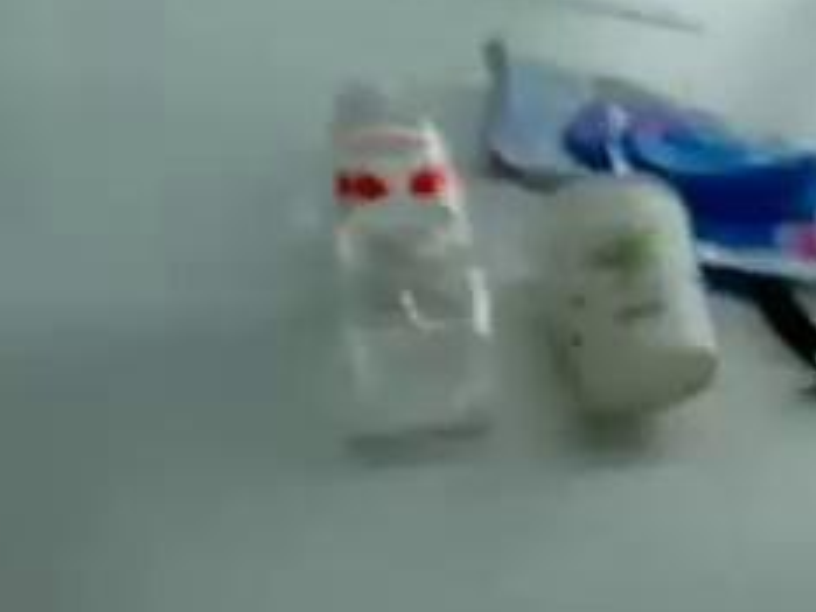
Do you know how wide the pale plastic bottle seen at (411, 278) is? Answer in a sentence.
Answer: The pale plastic bottle seen at (411, 278) measures 54 mm across.
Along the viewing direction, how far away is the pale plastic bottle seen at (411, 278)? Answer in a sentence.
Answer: Along the camera's viewing axis, the pale plastic bottle seen at (411, 278) is 277 mm out.
